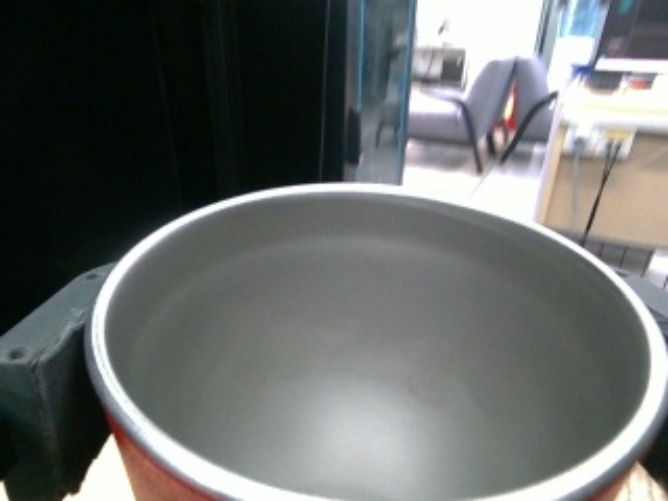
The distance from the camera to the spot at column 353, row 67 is 1412 millimetres.
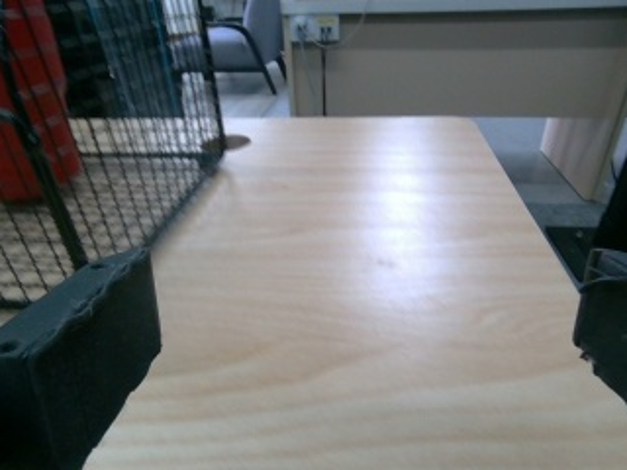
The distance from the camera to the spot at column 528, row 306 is 202 millimetres.
